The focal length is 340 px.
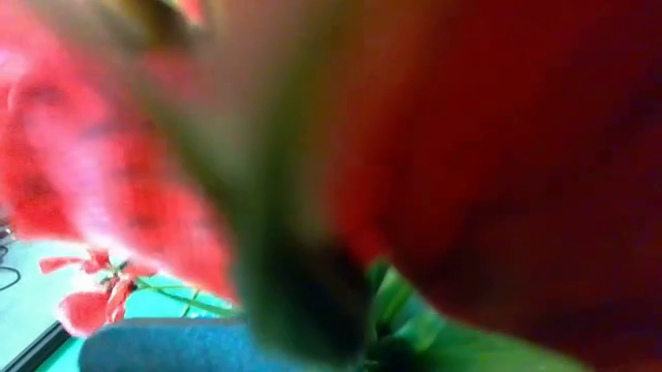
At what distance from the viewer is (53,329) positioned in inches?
16.15
